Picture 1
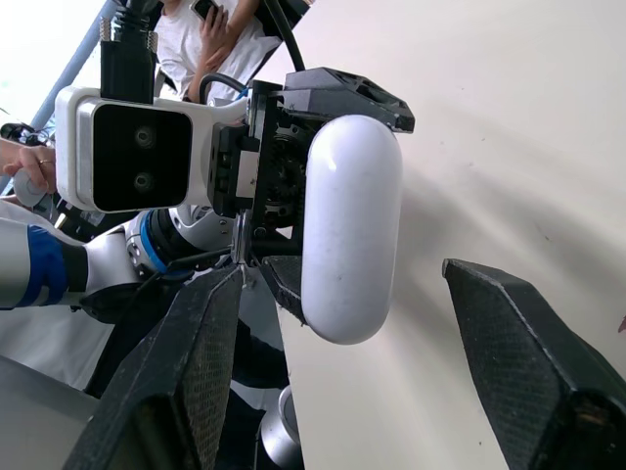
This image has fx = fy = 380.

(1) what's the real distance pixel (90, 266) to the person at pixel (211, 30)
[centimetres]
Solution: Looks like 90.9 centimetres.
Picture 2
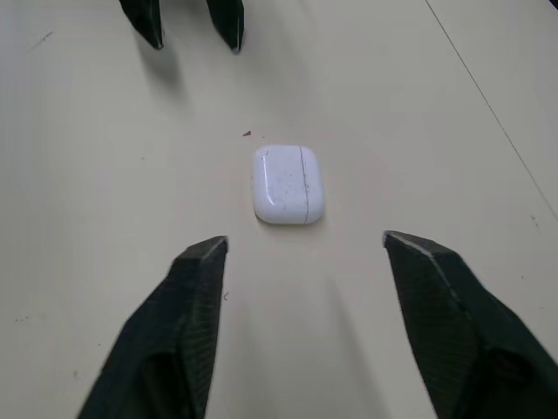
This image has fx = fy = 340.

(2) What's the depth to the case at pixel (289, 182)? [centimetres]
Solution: Depth: 20.9 centimetres.
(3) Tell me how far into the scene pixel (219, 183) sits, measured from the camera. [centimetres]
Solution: I'd estimate 20.9 centimetres.
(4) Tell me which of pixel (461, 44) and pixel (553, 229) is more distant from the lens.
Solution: Pixel (461, 44) is more distant.
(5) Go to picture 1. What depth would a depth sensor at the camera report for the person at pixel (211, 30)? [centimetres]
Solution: Somewhere near 101.9 centimetres.
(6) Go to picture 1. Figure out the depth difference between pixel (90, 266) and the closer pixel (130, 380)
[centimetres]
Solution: Around 27.0 centimetres deeper.
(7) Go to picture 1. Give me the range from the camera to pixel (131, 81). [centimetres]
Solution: About 16.1 centimetres from the camera.
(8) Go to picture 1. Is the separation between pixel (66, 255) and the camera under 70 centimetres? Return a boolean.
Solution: true
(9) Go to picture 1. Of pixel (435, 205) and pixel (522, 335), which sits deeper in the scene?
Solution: Probably pixel (435, 205).
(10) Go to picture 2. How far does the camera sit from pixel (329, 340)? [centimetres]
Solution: Depth: 18.1 centimetres.
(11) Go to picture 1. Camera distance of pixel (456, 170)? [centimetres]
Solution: Pixel (456, 170) sits about 22.8 centimetres away.
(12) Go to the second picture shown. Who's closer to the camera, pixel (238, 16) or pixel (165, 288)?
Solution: That would be pixel (165, 288).
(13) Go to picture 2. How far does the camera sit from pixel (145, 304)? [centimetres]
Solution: 6.6 centimetres.
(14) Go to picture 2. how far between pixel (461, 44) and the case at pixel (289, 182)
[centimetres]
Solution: I'd say 26.3 centimetres.
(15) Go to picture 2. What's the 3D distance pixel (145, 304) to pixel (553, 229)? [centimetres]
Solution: Somewhere around 32.5 centimetres.
